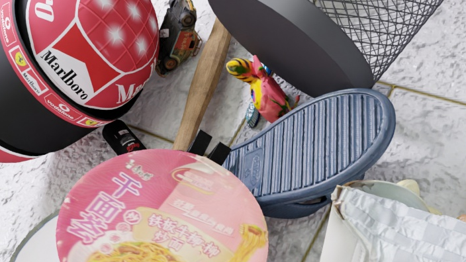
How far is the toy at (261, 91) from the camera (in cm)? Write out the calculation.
Edges: (247, 59), (271, 123)
Actual size ≈ 7.4 cm
Size in pixels = √((271 − 247)² + (123 − 59)²) = 68 px
Focal length ≈ 610 px
Distance from the camera = focal length × actual size / size in pixels = 610 × 7.4 / 68 = 66.4 cm
